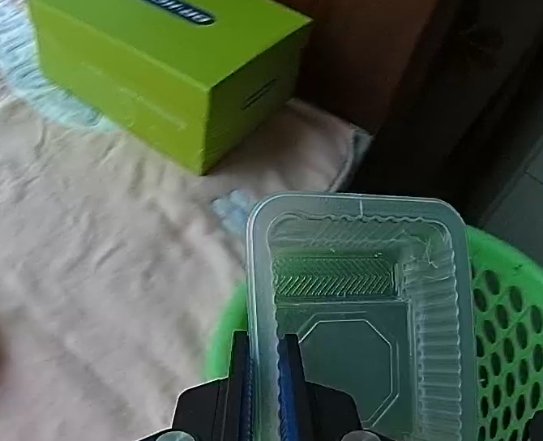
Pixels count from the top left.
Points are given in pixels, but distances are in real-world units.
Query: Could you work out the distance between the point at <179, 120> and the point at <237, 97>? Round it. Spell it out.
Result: two inches
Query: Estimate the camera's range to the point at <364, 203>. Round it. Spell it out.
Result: six inches
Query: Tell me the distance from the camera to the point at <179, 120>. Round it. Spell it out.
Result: fourteen inches
